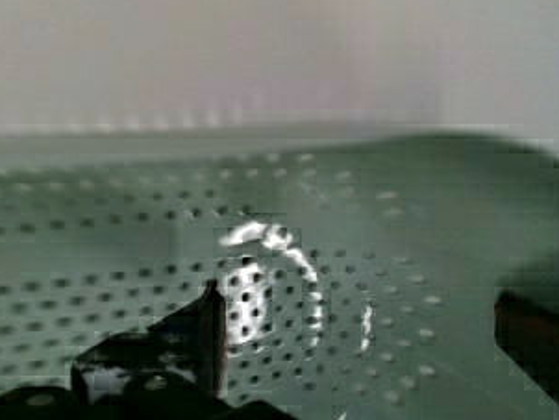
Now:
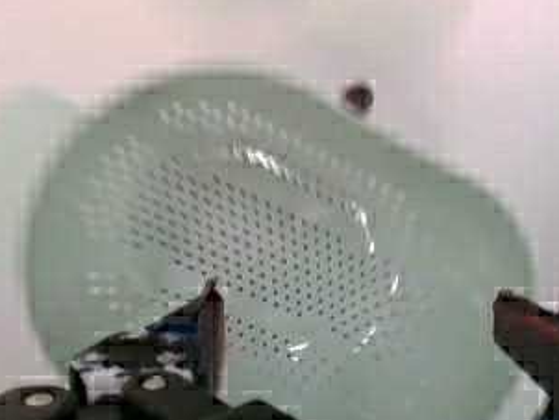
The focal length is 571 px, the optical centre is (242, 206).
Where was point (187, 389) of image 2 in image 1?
on the gripper
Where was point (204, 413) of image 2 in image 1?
on the gripper
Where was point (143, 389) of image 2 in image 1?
on the gripper
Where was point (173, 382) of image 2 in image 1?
on the gripper
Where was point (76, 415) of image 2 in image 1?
on the gripper
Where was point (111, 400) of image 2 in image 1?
on the gripper
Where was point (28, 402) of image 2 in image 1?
on the gripper
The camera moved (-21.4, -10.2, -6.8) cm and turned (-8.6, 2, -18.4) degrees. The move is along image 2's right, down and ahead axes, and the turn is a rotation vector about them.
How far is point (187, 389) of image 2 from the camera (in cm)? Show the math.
In image 1: it moves with the camera, so can't triangulate
Estimated depth ≈ 10.1 cm
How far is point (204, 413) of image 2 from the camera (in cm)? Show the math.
In image 1: it moves with the camera, so can't triangulate
Estimated depth ≈ 9.3 cm
